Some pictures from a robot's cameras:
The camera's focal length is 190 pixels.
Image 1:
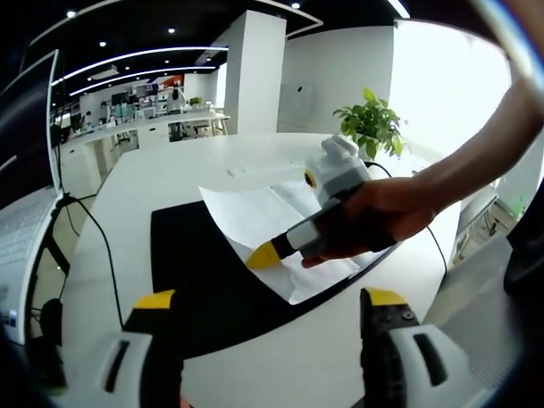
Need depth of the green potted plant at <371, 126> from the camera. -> The green potted plant at <371, 126> is at a depth of 0.77 metres.
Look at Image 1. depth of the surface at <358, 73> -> Measured from the camera, the surface at <358, 73> is 2.10 metres away.
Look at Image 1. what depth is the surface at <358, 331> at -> The camera sees the surface at <358, 331> at a depth of 0.18 metres.
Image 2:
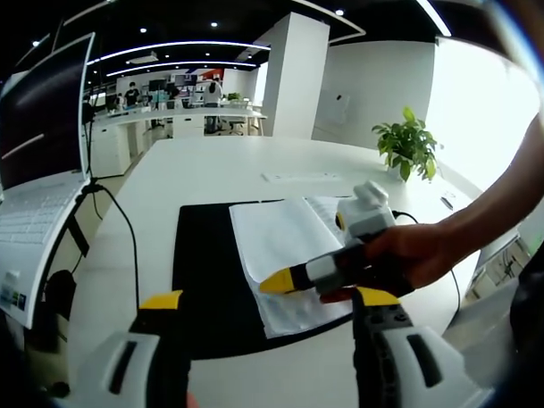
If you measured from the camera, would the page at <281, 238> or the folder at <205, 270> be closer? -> When the page at <281, 238> and the folder at <205, 270> are compared by distance to the camera, the closer is the folder.
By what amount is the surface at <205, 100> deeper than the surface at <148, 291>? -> The distance from the camera to the surface at <205, 100> exceeds that to the surface at <148, 291> by 3.62 metres.
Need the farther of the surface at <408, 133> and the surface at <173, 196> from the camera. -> As for the surface at <408, 133> and the surface at <173, 196>, the farther away is the surface at <408, 133>.
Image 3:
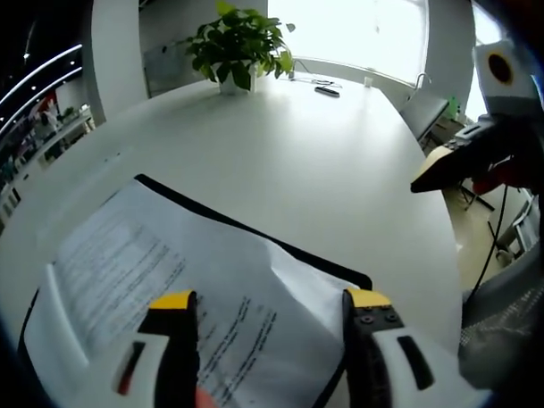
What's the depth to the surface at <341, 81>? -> As far as I can tell, the surface at <341, 81> is 1.08 metres from the camera.
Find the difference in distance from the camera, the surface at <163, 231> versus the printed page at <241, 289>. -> Relative to the printed page at <241, 289>, the surface at <163, 231> is further back by 0.04 metres.
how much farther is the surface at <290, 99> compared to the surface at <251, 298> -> The surface at <290, 99> sits deeper in the scene than the surface at <251, 298>, by 0.41 metres.
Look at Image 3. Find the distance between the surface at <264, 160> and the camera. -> The surface at <264, 160> sits 0.25 metres from the camera.
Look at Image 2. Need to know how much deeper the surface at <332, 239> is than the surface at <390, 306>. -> How much farther the surface at <332, 239> is than the surface at <390, 306> from the camera: 0.28 metres.
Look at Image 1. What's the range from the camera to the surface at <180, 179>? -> The surface at <180, 179> is at a depth of 0.50 metres.
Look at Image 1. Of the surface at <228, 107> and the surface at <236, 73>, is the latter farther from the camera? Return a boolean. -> False
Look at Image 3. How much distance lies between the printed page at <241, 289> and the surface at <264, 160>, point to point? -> The straight-line distance between the printed page at <241, 289> and the surface at <264, 160> is 0.18 metres.
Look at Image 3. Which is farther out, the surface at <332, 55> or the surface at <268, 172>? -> Between the surface at <332, 55> and the surface at <268, 172>, the one lying at greater depth is the surface at <332, 55>.
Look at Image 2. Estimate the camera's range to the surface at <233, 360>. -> Looking through the camera, the surface at <233, 360> is about 0.16 metres away.
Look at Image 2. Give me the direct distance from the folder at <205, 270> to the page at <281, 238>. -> The direct distance between the folder at <205, 270> and the page at <281, 238> works out to 0.15 metres.
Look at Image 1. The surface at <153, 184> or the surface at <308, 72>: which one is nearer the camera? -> Of the surface at <153, 184> and the surface at <308, 72>, the camera is closer to the surface at <153, 184>.
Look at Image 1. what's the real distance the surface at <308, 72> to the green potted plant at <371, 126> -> Straight-line distance, the surface at <308, 72> to the green potted plant at <371, 126>: 2.82 metres.
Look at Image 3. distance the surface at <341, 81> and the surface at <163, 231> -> The segment joining the surface at <341, 81> and the surface at <163, 231> has a length of 1.43 metres.
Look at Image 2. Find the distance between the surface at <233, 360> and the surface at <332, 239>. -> The surface at <233, 360> and the surface at <332, 239> sit about 0.28 metres from each other.
